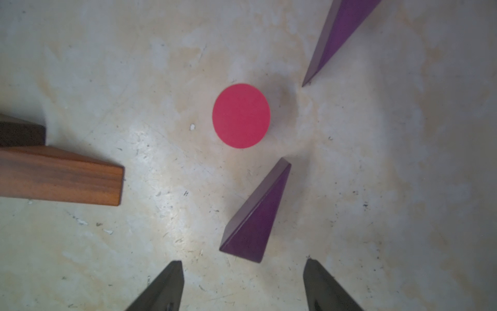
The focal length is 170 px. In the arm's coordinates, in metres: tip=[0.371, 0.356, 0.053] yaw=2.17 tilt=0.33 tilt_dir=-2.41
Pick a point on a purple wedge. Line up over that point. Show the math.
Purple wedge: pixel (256, 212)
Going straight down, the gripper lands at: (247, 249)
Offset right in the image: about 0.005 m
Offset up in the image: about 0.022 m
Image right, in the arm's axes = (cos(yaw), sin(yaw)) = (cos(2.17), sin(2.17)) = (-0.564, 0.826)
Image up, in the arm's axes = (-sin(yaw), cos(yaw)) = (-0.826, -0.564)
Move = offset right * image right + offset up * image up = 0.005 * (-0.564, 0.826) + 0.022 * (-0.826, -0.564) = (-0.021, -0.008) m
New position = tip + move = (0.371, 0.356) + (-0.021, -0.008) = (0.350, 0.348) m
Distance to move = sqrt((-0.021)^2 + (-0.008)^2) = 0.022 m
Lined up to begin with (within 0.02 m)? 0.022 >= 0.02, so no
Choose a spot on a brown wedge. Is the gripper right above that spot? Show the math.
Brown wedge: pixel (62, 175)
Going straight down, the gripper lands at: (247, 249)
Offset right in the image: about -0.128 m
Offset up in the image: about 0.040 m
Image right, in the arm's axes = (cos(yaw), sin(yaw)) = (cos(2.17), sin(2.17)) = (-0.564, 0.826)
Image up, in the arm's axes = (-sin(yaw), cos(yaw)) = (-0.826, -0.564)
Move = offset right * image right + offset up * image up = -0.128 * (-0.564, 0.826) + 0.040 * (-0.826, -0.564) = (0.039, -0.128) m
New position = tip + move = (0.371, 0.356) + (0.039, -0.128) = (0.410, 0.228) m
Distance to move = sqrt(0.039^2 + (-0.128)^2) = 0.134 m
Lined up (within 0.02 m)? 0.134 >= 0.02, so no
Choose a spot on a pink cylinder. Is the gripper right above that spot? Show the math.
Pink cylinder: pixel (241, 115)
Going straight down, the gripper lands at: (247, 249)
Offset right in the image: about -0.003 m
Offset up in the image: about 0.075 m
Image right, in the arm's axes = (cos(yaw), sin(yaw)) = (cos(2.17), sin(2.17)) = (-0.564, 0.826)
Image up, in the arm's axes = (-sin(yaw), cos(yaw)) = (-0.826, -0.564)
Move = offset right * image right + offset up * image up = -0.003 * (-0.564, 0.826) + 0.075 * (-0.826, -0.564) = (-0.060, -0.045) m
New position = tip + move = (0.371, 0.356) + (-0.060, -0.045) = (0.311, 0.311) m
Distance to move = sqrt((-0.060)^2 + (-0.045)^2) = 0.075 m
Lined up (within 0.02 m)? 0.075 >= 0.02, so no
